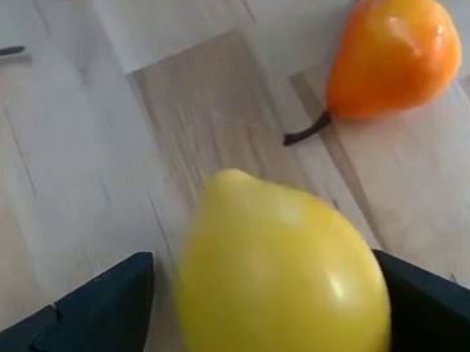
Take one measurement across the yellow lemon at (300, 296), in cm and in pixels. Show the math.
Actual size: about 4.4 cm
Edge pixels: (175, 296), (388, 296)
Size in pixels = 388 - 175 = 213 px
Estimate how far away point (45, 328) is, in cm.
6.5
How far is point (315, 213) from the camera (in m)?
0.086
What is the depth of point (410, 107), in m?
0.111
